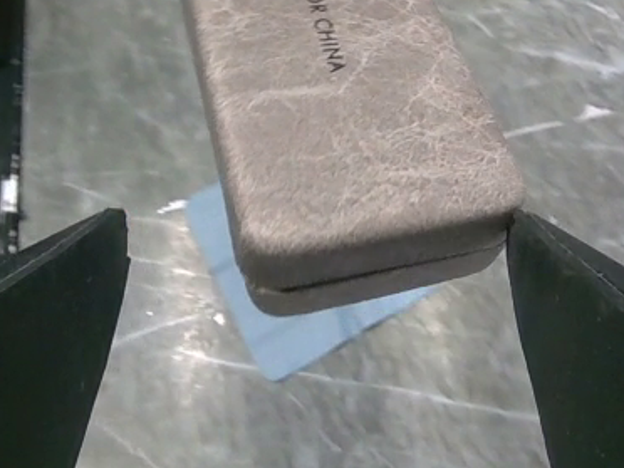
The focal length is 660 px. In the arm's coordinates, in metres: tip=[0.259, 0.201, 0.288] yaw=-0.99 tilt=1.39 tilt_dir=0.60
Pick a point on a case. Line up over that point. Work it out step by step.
Case: pixel (334, 67)
Where the gripper would land: (314, 230)
Offset right in the picture: about 0.005 m
Offset up in the picture: about 0.040 m
Picture right, in the arm's axes = (cos(yaw), sin(yaw)) = (cos(-0.99), sin(-0.99)) = (0.549, -0.836)
Picture up, in the arm's axes = (-sin(yaw), cos(yaw)) = (0.836, 0.549)
Move = offset right * picture right + offset up * picture up = 0.005 * (0.549, -0.836) + 0.040 * (0.836, 0.549) = (0.036, 0.018) m
Target = tip + move = (0.259, 0.201) + (0.036, 0.018) = (0.295, 0.219) m
Distance to move = sqrt(0.036^2 + 0.018^2) = 0.040 m
Already lined up (within 0.02 m)? 0.040 >= 0.02, so no
